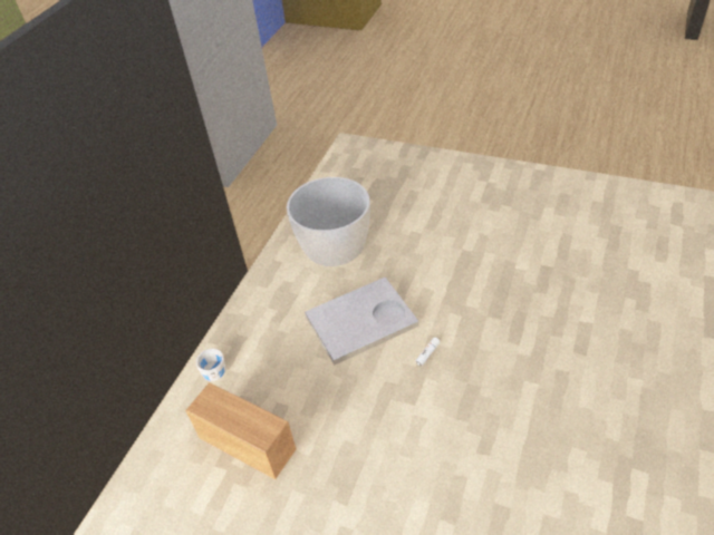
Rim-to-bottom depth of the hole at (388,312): 0.01 metres
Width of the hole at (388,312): 0.04 metres
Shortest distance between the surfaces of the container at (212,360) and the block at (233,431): 0.05 metres
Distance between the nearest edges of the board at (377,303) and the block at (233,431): 0.12 metres
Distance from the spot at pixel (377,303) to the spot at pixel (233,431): 0.28 metres
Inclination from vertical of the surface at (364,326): 90 degrees
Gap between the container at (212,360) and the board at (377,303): 0.13 metres
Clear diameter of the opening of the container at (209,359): 0.03 metres
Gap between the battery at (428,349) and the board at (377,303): 0.03 metres
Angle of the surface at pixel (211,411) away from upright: 90 degrees
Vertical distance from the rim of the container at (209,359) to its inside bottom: 0.02 metres
